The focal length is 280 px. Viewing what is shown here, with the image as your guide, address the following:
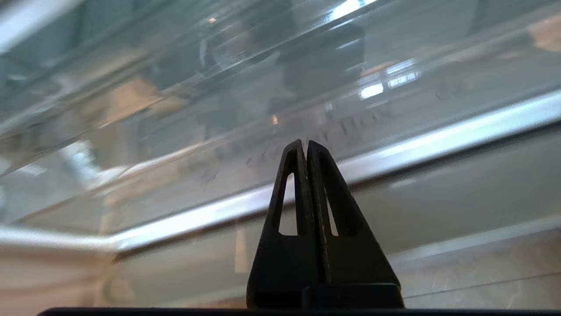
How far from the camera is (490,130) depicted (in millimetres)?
210

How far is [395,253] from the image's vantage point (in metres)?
0.214

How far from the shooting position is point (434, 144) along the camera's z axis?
220 mm

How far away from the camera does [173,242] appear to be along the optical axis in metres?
0.287

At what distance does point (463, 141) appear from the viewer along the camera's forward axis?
215 millimetres

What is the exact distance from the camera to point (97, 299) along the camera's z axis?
0.297 m

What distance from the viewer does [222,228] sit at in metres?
0.272
